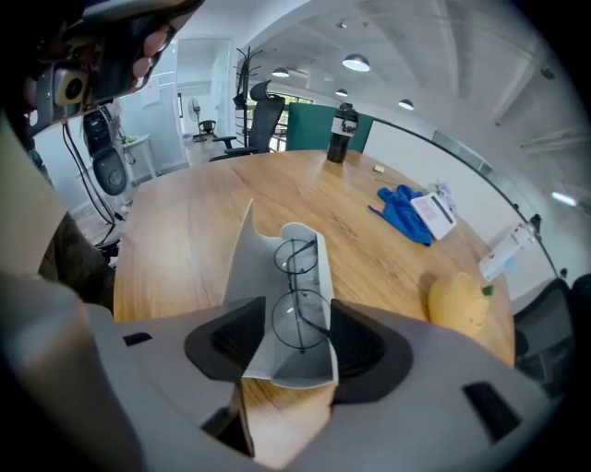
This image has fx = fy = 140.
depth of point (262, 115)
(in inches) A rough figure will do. 38 inches
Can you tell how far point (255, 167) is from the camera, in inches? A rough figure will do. 14 inches
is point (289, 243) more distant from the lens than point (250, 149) no
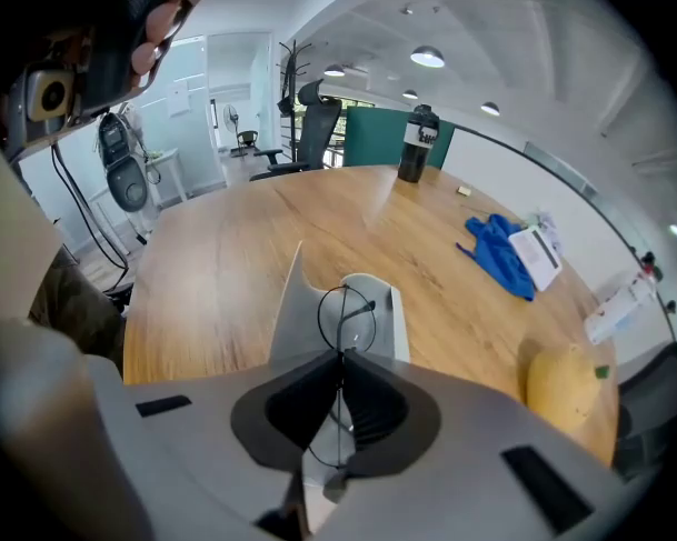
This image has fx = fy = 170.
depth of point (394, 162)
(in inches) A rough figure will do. 32 inches
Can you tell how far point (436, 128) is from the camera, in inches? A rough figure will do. 12 inches
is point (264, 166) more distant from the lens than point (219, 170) yes
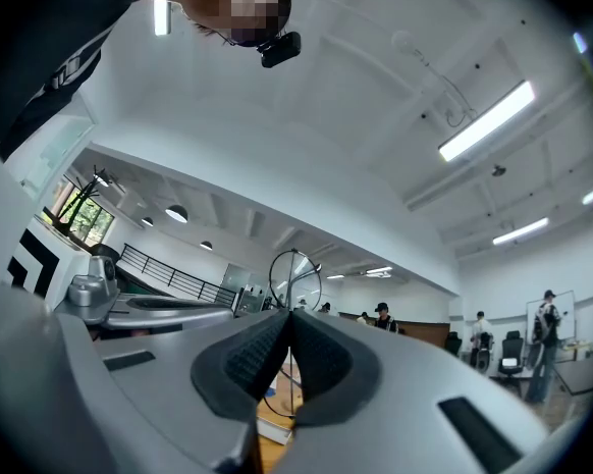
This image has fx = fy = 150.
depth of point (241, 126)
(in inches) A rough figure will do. 68 inches
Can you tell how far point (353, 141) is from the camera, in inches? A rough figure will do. 79 inches
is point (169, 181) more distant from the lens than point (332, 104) yes
